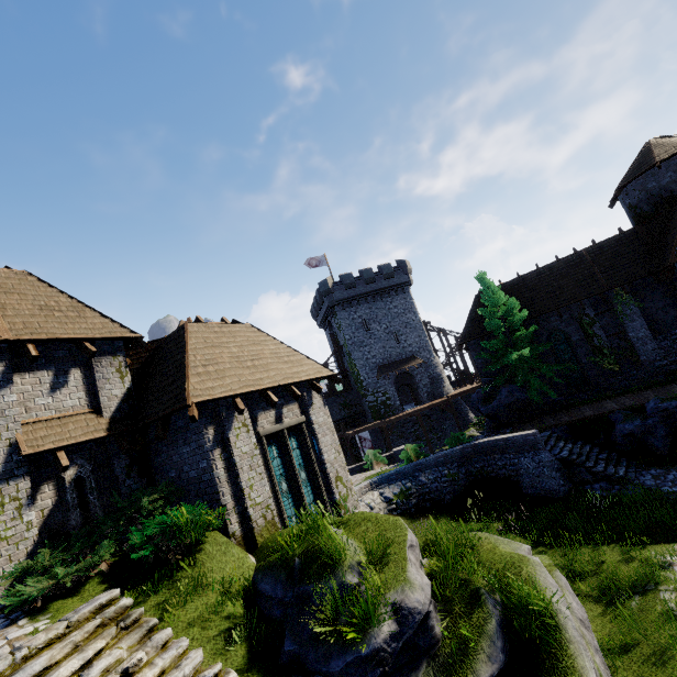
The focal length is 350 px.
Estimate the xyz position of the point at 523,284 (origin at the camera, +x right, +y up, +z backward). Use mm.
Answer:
(13303, 3878, -25042)

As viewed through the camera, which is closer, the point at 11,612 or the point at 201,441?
the point at 11,612

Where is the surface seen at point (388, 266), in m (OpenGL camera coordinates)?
(6.08, 8.65, -42.30)

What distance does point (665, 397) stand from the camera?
1634cm

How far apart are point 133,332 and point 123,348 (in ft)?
2.06

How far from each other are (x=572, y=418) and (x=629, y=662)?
1335cm

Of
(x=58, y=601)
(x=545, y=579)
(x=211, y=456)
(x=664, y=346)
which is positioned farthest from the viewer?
(x=664, y=346)

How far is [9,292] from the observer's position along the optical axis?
422 inches

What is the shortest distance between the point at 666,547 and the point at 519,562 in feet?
17.7

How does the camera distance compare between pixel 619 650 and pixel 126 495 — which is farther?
pixel 126 495

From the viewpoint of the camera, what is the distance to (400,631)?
565cm

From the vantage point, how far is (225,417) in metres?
10.4

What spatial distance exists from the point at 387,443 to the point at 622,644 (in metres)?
28.6

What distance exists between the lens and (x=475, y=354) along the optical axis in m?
25.9

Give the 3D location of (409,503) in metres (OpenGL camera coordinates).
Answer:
(3.37, -7.83, -16.63)

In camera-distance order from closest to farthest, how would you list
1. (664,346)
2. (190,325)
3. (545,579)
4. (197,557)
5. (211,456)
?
(545,579) < (197,557) < (211,456) < (190,325) < (664,346)

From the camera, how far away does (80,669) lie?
221 inches

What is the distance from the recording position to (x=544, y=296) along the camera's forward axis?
23.6 meters

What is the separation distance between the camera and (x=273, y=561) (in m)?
7.78

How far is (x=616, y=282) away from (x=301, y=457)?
21.4 meters

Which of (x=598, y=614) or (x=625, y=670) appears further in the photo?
(x=598, y=614)

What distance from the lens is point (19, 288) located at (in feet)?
36.4

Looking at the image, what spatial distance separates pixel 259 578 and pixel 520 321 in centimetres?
1976
